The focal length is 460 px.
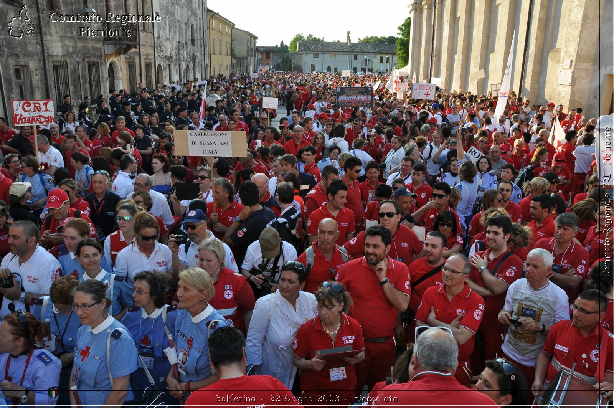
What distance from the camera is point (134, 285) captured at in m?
3.98

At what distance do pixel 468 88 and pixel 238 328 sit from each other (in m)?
31.8

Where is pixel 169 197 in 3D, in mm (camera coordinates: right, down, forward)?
(-2128, -95, 7172)

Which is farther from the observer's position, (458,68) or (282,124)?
(458,68)

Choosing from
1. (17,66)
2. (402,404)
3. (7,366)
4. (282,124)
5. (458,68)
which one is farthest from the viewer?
(458,68)

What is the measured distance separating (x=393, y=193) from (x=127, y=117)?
39.8 ft

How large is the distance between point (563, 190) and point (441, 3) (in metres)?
34.5

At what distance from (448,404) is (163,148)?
9.04m

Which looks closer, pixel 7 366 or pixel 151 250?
pixel 7 366

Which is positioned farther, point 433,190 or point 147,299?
point 433,190

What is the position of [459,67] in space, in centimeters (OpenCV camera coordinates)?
(1114, -993, 3369)

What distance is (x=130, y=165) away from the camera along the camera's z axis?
786cm

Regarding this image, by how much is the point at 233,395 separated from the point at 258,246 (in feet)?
7.65

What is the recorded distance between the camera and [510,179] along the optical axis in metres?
8.51

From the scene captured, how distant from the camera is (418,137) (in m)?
10.5

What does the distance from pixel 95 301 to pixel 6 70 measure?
49.2ft

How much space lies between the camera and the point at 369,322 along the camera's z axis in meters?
4.46

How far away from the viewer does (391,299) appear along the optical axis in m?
4.39

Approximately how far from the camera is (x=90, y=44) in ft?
72.0

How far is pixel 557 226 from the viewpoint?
5.11 metres

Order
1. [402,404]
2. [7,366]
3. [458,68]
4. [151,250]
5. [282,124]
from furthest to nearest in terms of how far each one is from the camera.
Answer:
[458,68]
[282,124]
[151,250]
[7,366]
[402,404]

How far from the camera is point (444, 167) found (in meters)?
8.98

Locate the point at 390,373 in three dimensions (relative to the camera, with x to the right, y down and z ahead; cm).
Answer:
(77, 156, 424)
